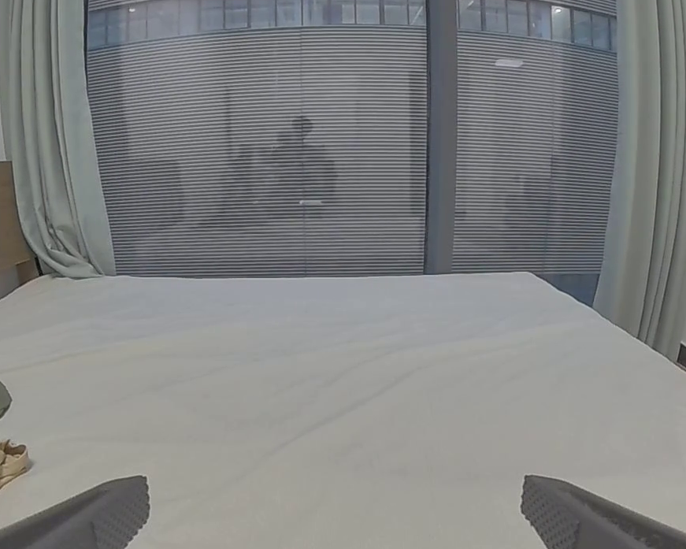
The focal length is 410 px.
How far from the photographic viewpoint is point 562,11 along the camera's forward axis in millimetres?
1312

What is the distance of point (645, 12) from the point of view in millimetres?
1153

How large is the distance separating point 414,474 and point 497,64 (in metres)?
1.43

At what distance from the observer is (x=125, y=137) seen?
144.8cm

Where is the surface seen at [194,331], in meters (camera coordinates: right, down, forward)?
(-0.360, 0.138, 0.955)

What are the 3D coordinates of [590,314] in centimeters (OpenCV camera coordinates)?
(69.5, 11.1, 104.5)

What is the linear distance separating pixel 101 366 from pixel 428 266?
118.9 cm

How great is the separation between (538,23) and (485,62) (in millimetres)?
287

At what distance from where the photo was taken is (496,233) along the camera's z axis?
1514 millimetres

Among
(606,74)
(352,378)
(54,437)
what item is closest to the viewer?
(54,437)

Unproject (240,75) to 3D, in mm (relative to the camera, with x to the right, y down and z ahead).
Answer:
(-384, -751, 1426)

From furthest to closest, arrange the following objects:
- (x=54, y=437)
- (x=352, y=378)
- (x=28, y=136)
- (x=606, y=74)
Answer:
(x=606, y=74) → (x=28, y=136) → (x=352, y=378) → (x=54, y=437)

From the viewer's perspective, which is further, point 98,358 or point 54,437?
point 98,358

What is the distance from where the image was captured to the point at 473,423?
0.60m

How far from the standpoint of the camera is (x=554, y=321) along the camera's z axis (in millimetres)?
997

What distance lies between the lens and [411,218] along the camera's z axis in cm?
161.2

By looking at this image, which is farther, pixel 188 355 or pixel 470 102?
pixel 470 102

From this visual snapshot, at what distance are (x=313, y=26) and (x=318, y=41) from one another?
0.06 meters

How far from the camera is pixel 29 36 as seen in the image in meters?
1.12

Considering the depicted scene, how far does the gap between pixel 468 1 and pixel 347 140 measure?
0.70m

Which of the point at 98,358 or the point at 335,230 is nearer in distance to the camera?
the point at 98,358

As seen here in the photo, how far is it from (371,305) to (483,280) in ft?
1.53

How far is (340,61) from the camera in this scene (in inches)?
56.63
